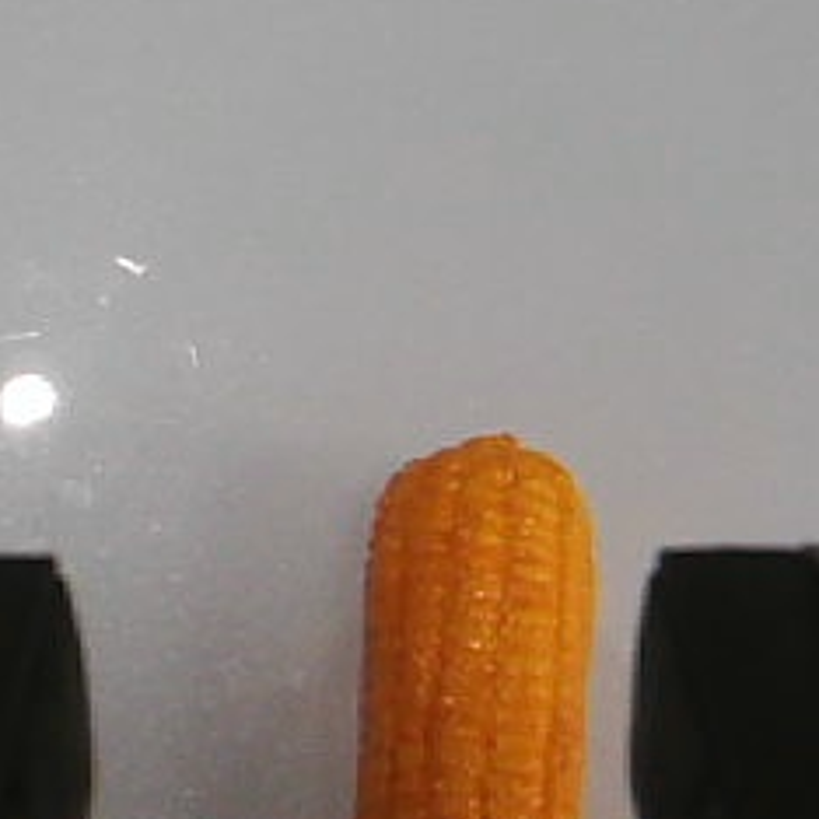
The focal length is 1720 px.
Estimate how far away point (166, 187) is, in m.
0.425
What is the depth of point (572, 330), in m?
0.398
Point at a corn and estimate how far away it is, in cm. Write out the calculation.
Pixel: (481, 554)
Edge pixels: (362, 762), (582, 774)
Size in the image = √((582 - 362)² + (774 - 762)²) = 220 px
Real size ≈ 3.9 cm
Depth = focal length · real size / size in the image = 1720 · 3.9 / 220 = 30.5 cm
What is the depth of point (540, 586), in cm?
31.7
